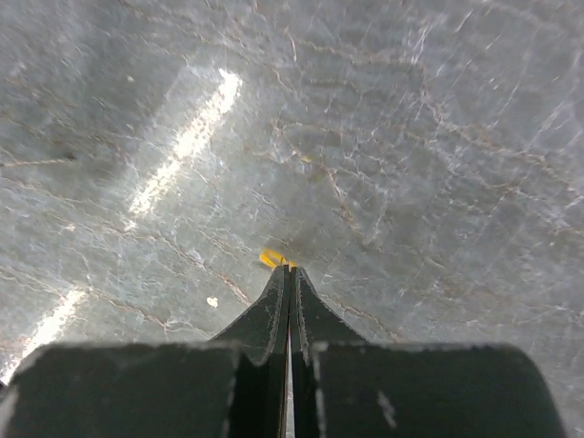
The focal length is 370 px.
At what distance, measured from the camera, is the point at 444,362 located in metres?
0.033

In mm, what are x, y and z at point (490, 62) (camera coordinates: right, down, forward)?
(101, -80, 188)

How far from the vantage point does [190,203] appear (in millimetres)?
216

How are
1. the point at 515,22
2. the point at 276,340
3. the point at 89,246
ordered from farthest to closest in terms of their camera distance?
the point at 89,246 > the point at 515,22 > the point at 276,340

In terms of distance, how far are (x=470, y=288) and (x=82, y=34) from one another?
10.18 inches

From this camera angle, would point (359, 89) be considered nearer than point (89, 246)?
Yes

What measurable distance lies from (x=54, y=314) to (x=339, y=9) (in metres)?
0.250

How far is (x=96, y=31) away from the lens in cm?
20.5

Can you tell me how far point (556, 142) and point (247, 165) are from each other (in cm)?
16.4

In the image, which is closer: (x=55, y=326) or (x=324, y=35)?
(x=324, y=35)

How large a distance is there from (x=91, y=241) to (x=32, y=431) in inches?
8.74

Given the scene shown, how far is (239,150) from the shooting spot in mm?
208

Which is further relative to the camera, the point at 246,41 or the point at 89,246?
the point at 89,246

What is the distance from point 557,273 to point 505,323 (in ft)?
0.129

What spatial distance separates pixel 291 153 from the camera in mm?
206

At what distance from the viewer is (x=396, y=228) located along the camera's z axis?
207mm

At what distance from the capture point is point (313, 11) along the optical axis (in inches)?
7.56

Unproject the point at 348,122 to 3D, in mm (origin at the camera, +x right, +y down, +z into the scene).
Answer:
(30, -52, 200)

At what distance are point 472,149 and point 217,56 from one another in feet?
0.474

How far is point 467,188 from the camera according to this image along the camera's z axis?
0.653 feet

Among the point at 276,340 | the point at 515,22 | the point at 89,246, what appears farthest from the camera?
the point at 89,246

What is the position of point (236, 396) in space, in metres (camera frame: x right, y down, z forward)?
(-0.005, 0.017, 0.035)

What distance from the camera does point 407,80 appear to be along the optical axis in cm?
19.3
